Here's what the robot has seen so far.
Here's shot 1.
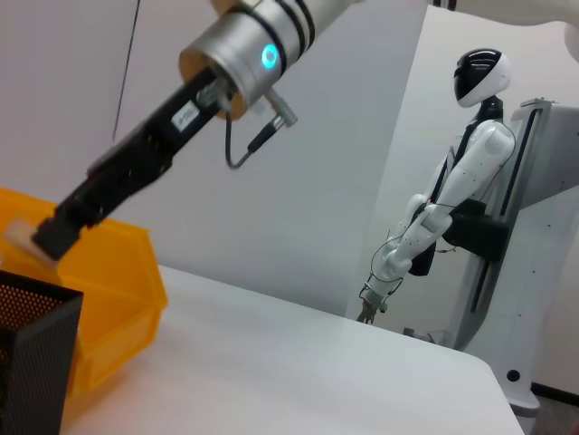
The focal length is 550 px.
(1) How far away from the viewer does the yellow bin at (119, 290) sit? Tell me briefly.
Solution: 496 mm, roughly.
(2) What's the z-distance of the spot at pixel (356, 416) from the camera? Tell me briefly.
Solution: 503 mm.
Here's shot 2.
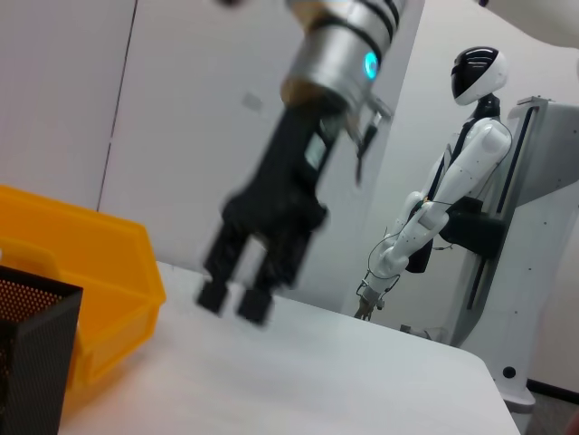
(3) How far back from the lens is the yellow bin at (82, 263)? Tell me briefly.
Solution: Close to 503 mm.
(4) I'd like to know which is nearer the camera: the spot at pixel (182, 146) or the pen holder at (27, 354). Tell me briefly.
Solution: Looks like the pen holder at (27, 354).
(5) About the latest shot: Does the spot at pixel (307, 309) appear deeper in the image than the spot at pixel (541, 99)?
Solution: No.
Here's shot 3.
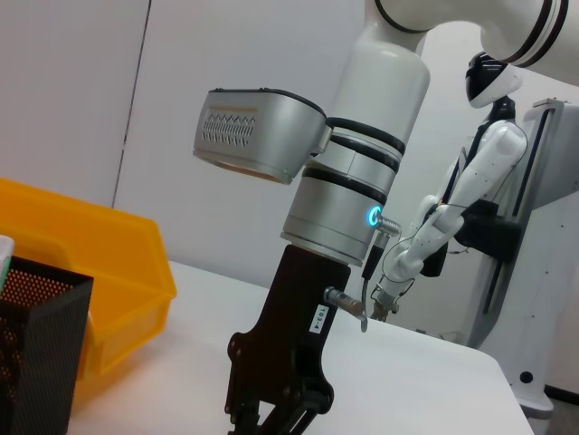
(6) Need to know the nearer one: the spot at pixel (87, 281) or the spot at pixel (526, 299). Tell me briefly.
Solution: Pretty sure it's the spot at pixel (87, 281).
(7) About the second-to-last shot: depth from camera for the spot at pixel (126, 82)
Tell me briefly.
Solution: Looks like 801 mm.
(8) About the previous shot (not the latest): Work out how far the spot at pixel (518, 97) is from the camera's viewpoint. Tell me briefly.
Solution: I'd estimate 2415 mm.
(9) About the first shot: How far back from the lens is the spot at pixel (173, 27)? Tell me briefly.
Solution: It's roughly 779 mm from the lens.
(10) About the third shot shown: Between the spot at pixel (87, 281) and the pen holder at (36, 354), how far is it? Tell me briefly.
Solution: Somewhere around 55 mm.
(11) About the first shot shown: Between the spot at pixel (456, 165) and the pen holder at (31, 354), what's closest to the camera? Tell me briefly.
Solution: That would be the pen holder at (31, 354).
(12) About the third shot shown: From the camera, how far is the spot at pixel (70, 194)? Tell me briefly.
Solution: Around 802 mm.
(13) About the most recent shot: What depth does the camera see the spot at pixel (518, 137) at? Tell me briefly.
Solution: That's 1742 mm.
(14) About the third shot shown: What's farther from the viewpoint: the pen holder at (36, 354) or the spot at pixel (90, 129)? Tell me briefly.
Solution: The spot at pixel (90, 129) is the more distant one.
